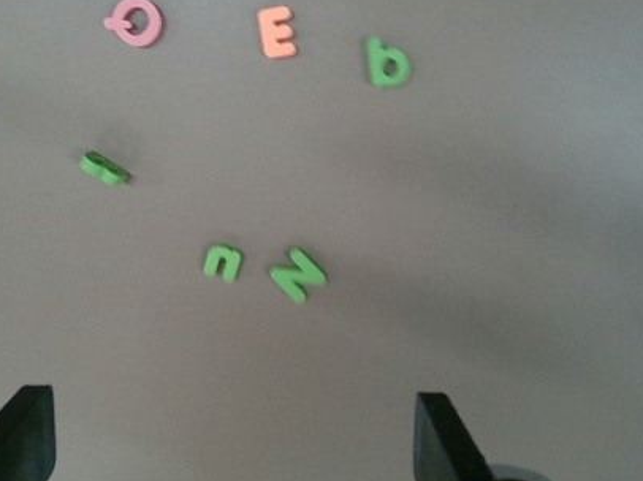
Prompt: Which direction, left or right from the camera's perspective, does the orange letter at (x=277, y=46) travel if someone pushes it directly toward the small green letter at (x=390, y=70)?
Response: right

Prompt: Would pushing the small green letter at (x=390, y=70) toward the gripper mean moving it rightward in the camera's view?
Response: no

